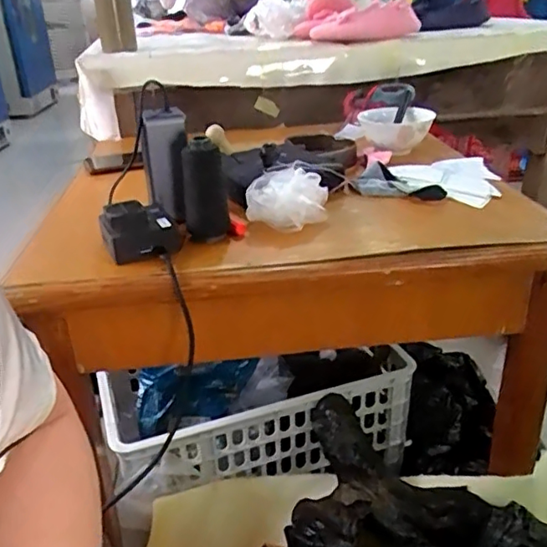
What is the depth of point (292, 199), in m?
0.648
